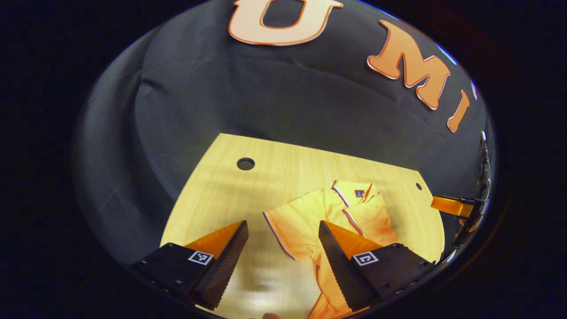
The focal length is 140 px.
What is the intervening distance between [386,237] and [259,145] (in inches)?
22.31

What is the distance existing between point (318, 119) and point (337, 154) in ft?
0.704

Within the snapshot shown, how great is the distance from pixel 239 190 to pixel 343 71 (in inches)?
19.16

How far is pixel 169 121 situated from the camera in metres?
0.365

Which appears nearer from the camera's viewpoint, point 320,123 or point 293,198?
point 293,198

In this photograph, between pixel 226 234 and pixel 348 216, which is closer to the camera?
pixel 226 234

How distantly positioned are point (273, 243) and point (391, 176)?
2.039 ft

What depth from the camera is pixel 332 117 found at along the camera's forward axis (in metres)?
0.447

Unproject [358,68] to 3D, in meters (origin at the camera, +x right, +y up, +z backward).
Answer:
(0.218, 0.312, -0.281)

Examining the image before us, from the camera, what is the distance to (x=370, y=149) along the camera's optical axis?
1.779 ft

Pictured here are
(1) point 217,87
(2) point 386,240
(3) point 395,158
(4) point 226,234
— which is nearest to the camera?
(4) point 226,234

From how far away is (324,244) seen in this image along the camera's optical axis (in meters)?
0.117

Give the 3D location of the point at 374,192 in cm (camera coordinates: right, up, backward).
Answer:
(32.7, -12.3, -42.0)

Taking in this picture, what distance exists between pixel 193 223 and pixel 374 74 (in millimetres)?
667

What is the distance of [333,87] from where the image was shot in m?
0.357

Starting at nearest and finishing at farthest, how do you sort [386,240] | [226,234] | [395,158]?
[226,234]
[386,240]
[395,158]

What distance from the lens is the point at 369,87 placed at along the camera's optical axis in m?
0.325

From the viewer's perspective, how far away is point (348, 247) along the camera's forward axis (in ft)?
0.276

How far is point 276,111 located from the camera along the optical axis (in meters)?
0.454

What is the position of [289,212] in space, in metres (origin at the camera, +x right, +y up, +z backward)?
(0.015, -0.141, -0.331)

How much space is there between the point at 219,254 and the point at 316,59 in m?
0.480

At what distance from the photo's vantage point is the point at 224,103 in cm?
42.8
